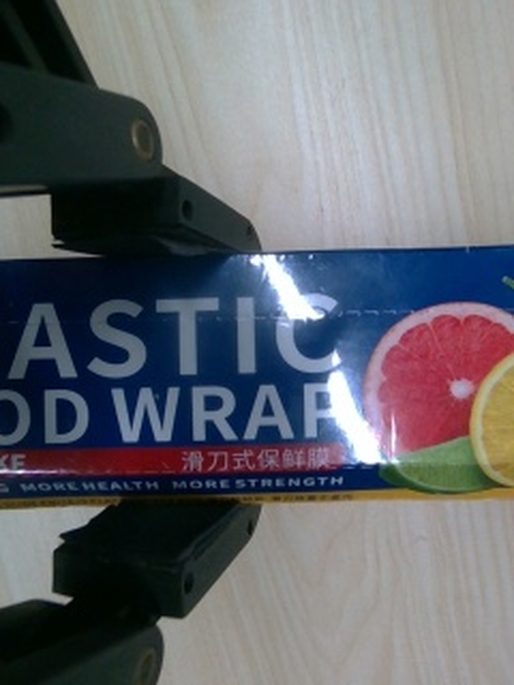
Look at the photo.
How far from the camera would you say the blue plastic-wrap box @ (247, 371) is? Around 3.3 inches.
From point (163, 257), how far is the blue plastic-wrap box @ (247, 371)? My estimate is 1.0 inches.
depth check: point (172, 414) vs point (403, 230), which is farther Point (403, 230) is more distant.
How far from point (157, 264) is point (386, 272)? It's about 1.6 inches.
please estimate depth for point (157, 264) It's 3.3 inches away.
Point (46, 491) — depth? It's roughly 3.3 inches from the lens.
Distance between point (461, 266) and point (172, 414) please 2.3 inches
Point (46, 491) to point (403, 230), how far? About 5.6 inches apart.
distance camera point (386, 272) About 3.3 inches from the camera.
